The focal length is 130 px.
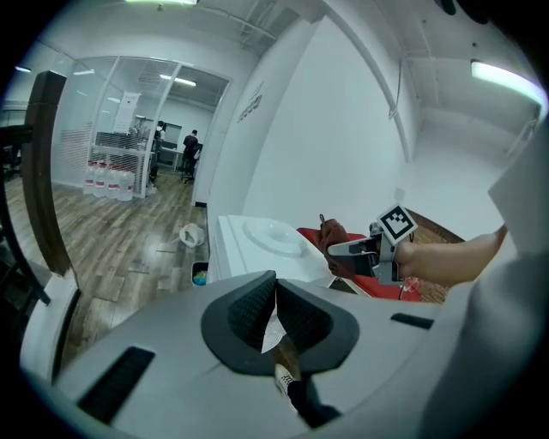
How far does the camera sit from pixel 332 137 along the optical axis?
64.3 centimetres

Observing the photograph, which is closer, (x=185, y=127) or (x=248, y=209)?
(x=248, y=209)

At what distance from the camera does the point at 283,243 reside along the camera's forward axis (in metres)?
0.32

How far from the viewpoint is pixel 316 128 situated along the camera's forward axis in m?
0.57

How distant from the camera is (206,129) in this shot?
385.3 cm

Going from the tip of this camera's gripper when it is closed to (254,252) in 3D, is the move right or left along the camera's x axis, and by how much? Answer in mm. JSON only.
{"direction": "left", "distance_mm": 51}

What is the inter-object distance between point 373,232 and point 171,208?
8.009 feet

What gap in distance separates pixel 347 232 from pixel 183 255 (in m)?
1.69

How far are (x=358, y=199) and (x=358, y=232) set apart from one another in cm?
53.5

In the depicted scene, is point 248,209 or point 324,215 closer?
point 248,209

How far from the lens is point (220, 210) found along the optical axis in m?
1.04

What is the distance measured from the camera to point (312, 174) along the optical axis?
0.69 meters

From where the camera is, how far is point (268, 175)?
573 millimetres

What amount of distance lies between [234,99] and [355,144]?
209.1cm

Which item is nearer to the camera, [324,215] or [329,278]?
[329,278]

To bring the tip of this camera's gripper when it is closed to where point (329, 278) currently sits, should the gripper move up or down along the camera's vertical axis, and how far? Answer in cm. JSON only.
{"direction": "down", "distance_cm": 10.8}

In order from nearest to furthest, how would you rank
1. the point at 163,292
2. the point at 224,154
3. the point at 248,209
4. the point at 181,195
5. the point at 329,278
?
the point at 329,278
the point at 248,209
the point at 163,292
the point at 224,154
the point at 181,195

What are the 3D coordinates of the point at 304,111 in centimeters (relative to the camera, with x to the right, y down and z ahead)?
(14.2, -49.5, 50.6)

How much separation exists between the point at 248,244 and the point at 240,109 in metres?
1.66

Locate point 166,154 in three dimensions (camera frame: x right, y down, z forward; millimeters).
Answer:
(-4034, -2320, 3743)

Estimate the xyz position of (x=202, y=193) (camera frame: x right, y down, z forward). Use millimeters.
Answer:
(-1297, -422, 2148)

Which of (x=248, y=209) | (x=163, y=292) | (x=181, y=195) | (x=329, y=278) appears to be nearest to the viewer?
(x=329, y=278)

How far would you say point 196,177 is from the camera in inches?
81.09

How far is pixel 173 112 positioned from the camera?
123.72 inches

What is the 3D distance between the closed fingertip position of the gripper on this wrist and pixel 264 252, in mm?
170

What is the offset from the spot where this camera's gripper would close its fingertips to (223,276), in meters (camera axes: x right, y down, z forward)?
(-0.115, 0.072, 0.136)

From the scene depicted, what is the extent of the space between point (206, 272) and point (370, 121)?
175.8cm
